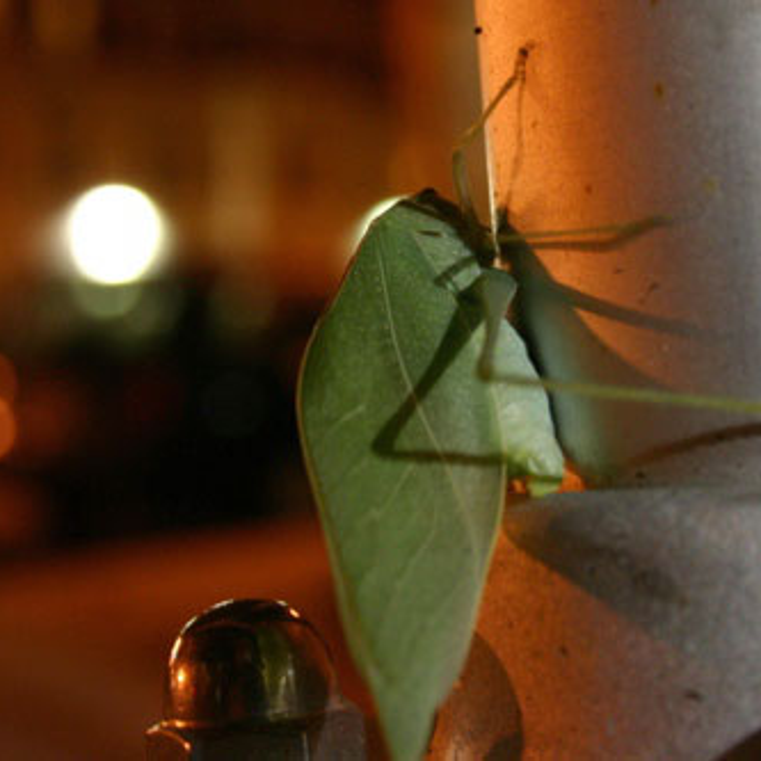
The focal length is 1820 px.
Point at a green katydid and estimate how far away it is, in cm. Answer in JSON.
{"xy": [435, 437], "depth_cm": 18.0}
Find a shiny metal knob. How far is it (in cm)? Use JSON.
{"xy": [254, 691], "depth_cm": 18.3}
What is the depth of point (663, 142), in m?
0.178
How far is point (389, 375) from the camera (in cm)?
18.5
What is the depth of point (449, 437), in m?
0.182
